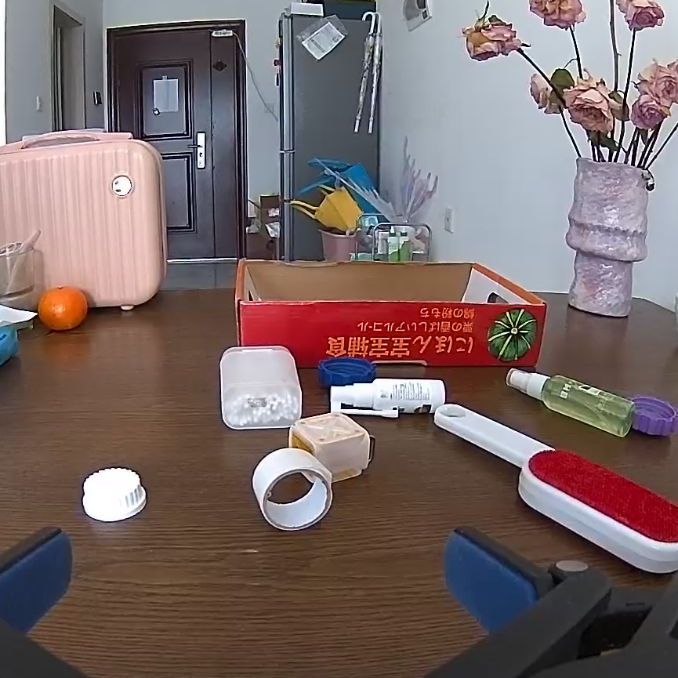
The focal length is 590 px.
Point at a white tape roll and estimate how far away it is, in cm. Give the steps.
Pixel: (295, 515)
Endpoints: (292, 447), (292, 530)
Apparent span = 530 - 447 = 83 px
True span ≈ 5.1 cm
Depth = focal length × true span / apparent span = 590 × 5.1 / 83 = 36.3 cm
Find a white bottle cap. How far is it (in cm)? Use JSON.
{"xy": [526, 380], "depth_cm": 51.2}
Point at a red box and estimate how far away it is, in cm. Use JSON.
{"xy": [434, 313], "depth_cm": 57.3}
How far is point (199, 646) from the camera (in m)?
0.26
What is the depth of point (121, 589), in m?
0.30
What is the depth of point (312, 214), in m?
3.04
